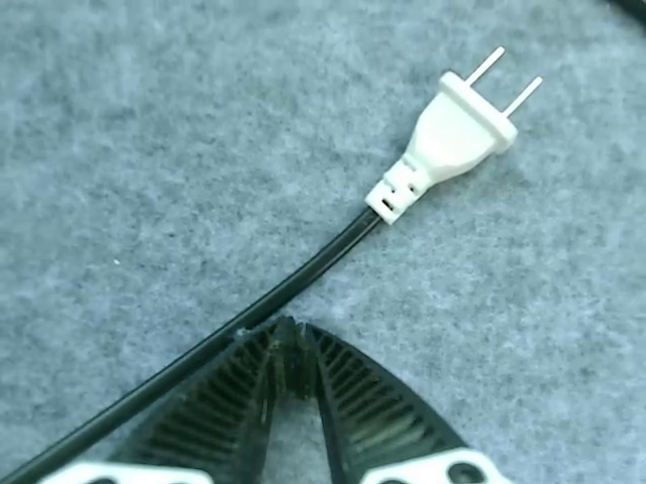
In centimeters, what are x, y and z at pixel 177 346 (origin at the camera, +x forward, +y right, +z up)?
(12.5, -4.4, -2.8)

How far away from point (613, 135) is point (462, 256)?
0.189 ft

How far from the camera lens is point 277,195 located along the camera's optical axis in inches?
5.07

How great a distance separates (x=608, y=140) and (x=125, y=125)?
139 mm

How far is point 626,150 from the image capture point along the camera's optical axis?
5.27 inches

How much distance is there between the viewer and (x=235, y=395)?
3.68 inches

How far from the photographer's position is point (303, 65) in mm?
132

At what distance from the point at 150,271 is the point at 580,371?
123 mm

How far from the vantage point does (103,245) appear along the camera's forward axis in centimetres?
12.6

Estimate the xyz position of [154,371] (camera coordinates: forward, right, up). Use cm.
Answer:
(12.4, -4.9, -3.5)

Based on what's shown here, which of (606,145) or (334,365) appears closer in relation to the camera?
(334,365)

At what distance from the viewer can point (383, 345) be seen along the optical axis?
0.13 meters

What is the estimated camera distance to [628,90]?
0.14m

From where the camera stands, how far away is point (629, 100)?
135 millimetres

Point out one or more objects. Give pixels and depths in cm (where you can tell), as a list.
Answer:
- plug cord (303, 277)
- white two-prong plug (453, 121): 11.8 cm

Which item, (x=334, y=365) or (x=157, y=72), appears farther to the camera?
(x=157, y=72)

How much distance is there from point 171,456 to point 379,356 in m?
0.06

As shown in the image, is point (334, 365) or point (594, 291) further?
point (594, 291)
